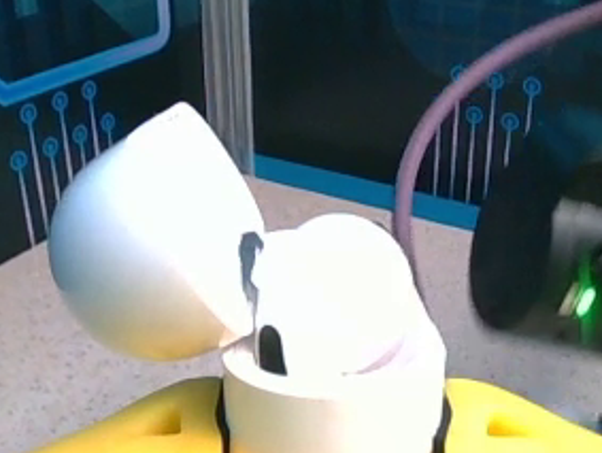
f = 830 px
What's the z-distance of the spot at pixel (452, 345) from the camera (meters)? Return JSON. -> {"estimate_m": 0.627}
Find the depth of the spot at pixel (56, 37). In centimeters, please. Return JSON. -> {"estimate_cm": 73.7}
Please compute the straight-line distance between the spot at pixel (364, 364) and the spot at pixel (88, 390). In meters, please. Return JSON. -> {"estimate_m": 0.547}
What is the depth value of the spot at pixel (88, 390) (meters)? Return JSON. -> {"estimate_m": 0.593}
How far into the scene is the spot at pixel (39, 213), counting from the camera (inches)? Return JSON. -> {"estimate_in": 30.4}
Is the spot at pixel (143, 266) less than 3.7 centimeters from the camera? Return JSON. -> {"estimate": false}
